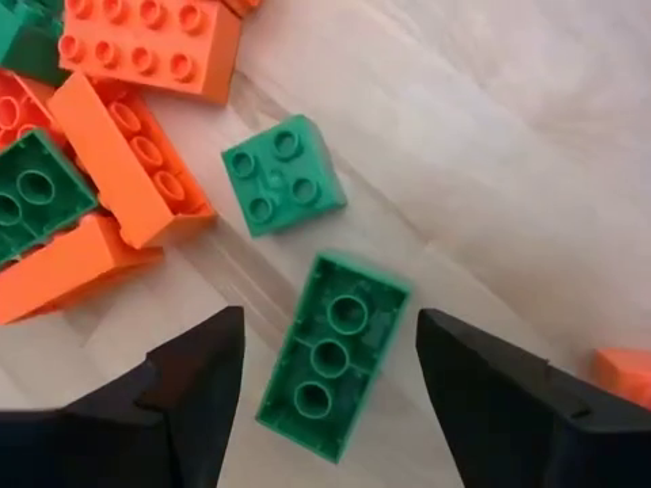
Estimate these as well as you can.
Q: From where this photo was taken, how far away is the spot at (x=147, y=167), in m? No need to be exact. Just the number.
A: 0.16
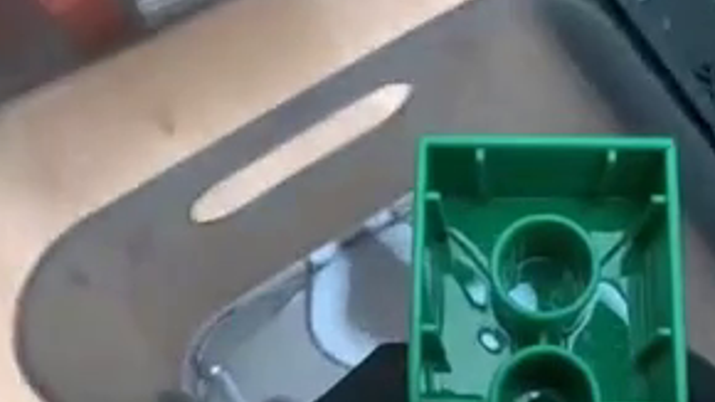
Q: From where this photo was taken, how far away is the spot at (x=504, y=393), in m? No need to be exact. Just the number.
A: 0.09
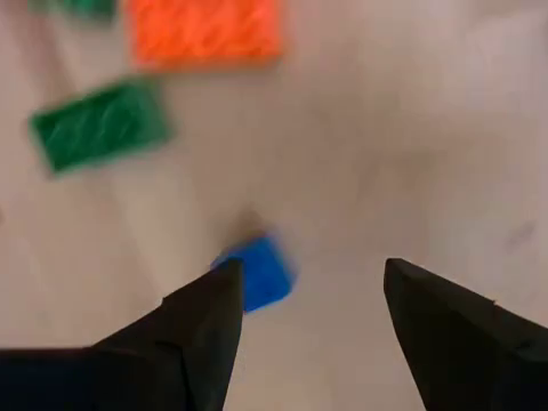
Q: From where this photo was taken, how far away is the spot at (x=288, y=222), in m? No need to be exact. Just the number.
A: 0.19
